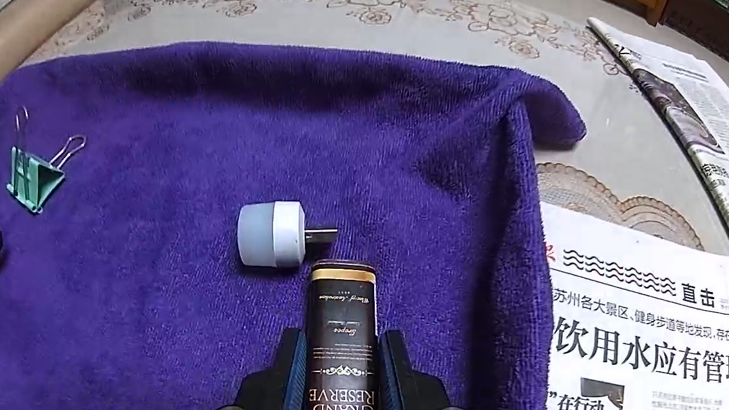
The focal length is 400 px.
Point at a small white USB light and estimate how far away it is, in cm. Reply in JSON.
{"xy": [270, 234], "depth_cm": 13.2}
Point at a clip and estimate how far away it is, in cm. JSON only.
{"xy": [35, 182], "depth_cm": 16.0}
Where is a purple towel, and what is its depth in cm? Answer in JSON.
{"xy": [219, 111], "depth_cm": 19.5}
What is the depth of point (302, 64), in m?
0.175
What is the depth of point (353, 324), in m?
0.122
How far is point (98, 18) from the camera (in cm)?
31.1
